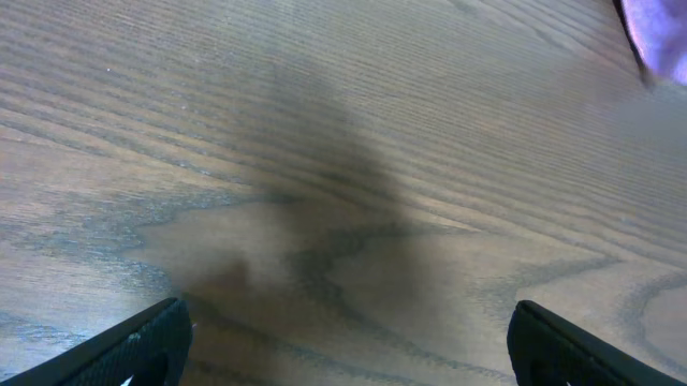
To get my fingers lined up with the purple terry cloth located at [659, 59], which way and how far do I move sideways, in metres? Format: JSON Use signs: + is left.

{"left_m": -0.305}

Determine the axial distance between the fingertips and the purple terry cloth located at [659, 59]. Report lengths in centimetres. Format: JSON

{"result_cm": 28.9}

